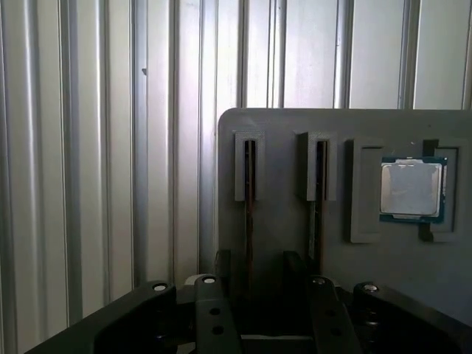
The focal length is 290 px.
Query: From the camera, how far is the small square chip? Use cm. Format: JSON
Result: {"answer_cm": 15.9}
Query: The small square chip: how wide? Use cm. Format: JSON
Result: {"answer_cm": 3.3}
